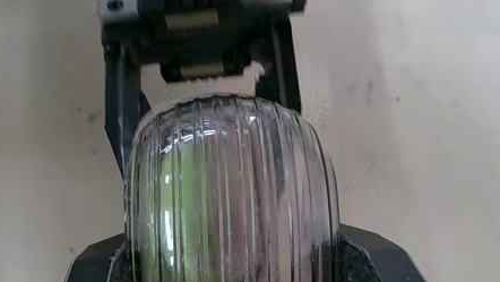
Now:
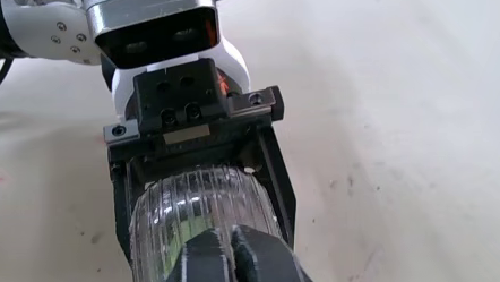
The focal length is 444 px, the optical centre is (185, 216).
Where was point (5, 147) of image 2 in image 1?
out of view
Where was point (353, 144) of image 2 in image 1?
[381, 41]
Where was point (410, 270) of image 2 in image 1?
[407, 192]
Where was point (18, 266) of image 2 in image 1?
[9, 138]
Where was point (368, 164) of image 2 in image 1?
[392, 68]
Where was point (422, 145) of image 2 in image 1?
[456, 53]
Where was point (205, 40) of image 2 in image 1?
out of view
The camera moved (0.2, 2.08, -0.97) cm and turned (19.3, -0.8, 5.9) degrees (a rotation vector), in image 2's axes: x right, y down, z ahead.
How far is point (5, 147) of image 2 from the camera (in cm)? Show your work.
Match in image 1: out of view, so can't triangulate
Depth by eye ≈ 31.9 cm
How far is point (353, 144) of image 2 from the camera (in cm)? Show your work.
Match in image 1: (381, 41)
Lens distortion: small
Without the rotation = (381, 41) rotated by (-19.3, 0.8, -5.9) degrees = (363, 180)
Disparity in y = 180 − 144 = 36 px
Pixels from centre = 180 − 216 = -36 px
Depth = (focal length × move down − pixels from centre × move ahead) / disparity = (444 × 2.08 − (-36) × (-0.97)) / 36 = (923.52 − 34.92) / 36 = 888.6 / 36 = 24.7 cm
